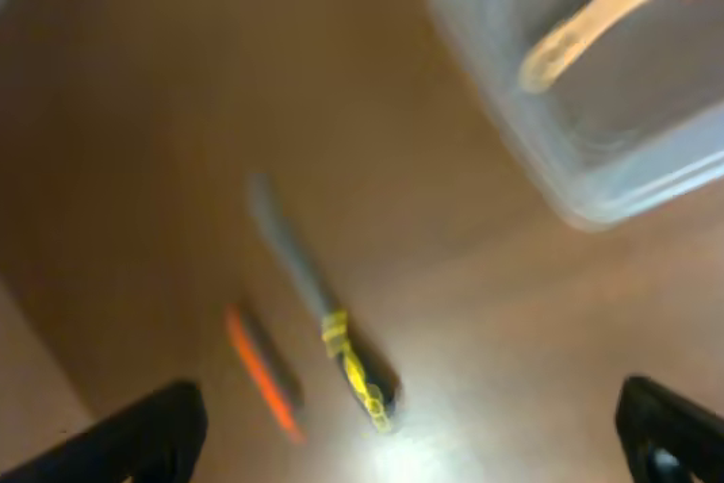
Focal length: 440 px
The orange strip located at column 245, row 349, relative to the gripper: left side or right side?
The orange strip located at column 245, row 349? left.

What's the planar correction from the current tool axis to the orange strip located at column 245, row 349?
It's 17 cm to the left and 22 cm down.

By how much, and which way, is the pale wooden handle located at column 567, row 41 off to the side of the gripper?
Roughly 10 cm to the right.

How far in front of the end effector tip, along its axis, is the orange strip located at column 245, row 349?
Close to 28 cm.

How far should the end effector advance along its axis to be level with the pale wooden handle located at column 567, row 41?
25 cm or so.

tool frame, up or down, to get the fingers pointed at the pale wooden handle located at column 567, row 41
You'd move up.

